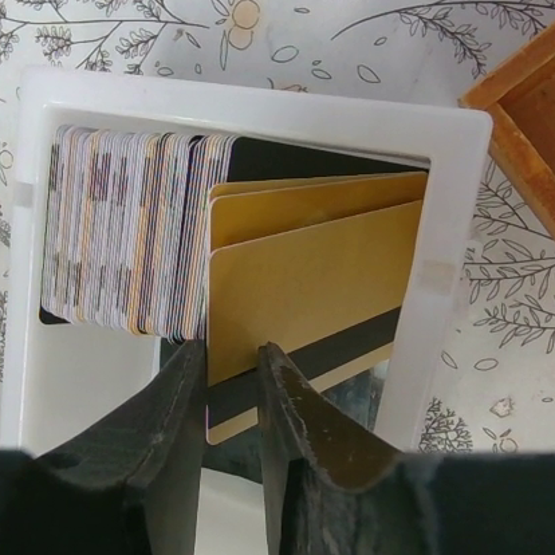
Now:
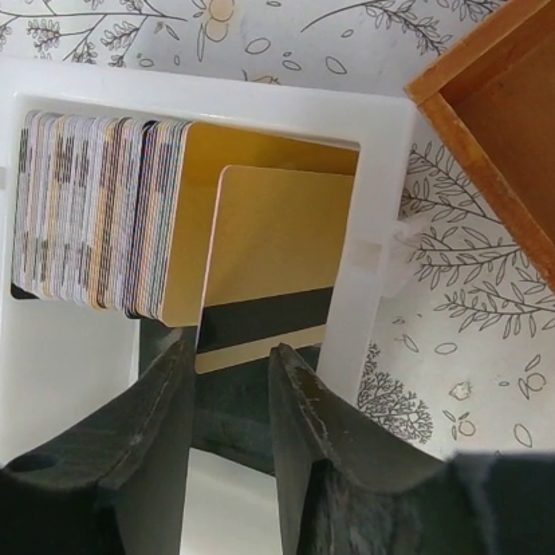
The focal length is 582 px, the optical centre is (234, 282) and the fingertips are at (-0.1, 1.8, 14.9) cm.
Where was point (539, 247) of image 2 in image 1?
out of view
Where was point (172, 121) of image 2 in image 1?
[220, 135]
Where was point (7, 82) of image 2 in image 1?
[36, 94]
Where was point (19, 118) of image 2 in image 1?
[48, 133]
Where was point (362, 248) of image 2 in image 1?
[432, 268]
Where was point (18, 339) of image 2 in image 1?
[44, 365]
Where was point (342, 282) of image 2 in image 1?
[409, 304]
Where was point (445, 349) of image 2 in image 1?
[485, 365]
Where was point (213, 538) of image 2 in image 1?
out of view
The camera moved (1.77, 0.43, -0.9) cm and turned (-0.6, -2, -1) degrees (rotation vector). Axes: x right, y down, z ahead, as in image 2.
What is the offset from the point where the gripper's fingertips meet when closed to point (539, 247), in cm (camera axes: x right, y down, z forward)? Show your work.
Match in image 1: out of view, so can't triangulate
Depth by eye ~ 14.2 cm
Right of the camera = (x - centre x) * depth / focal length = (539 - 234) * 14.2 / 582 = 7.4 cm
Down from the camera = (y - centre y) * depth / focal length = (247 - 282) * 14.2 / 582 = -0.9 cm
Offset = (right, down, depth) - fingertips = (7.4, -0.9, 14.2) - (-0.1, 1.8, 14.9) = (7.5, -2.7, -0.7) cm
Is that point where the fingertips would close? no
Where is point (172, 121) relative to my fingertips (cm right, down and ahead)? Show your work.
Match in image 1: (220, 135)
Lens distortion: small
With the camera's turn undone = (220, 135) rotated by (0.6, 2, 1) degrees = (243, 128)
Parallax in x = 243 - 172 = 71 px
Pixels from centre = 243 - 234 = 9 px
Depth = (focal length * move right - pixels from centre * move ahead) / parallax = (582 * 1.77 - 9 * (-0.9)) / 71 = (1030.14 - (-8.1)) / 71 = 1038.24 / 71 = 14.6 cm
Right of the camera = (x - centre x) * depth / focal length = (172 - 234) * 14.6 / 582 = -1.6 cm
Down from the camera = (y - centre y) * depth / focal length = (121 - 282) * 14.6 / 582 = -4.0 cm
Offset = (right, down, depth) - fingertips = (-1.6, -4.0, 14.6) - (-0.1, 1.8, 14.9) = (-1.5, -5.8, -0.3) cm
Is that point where the fingertips would close? no
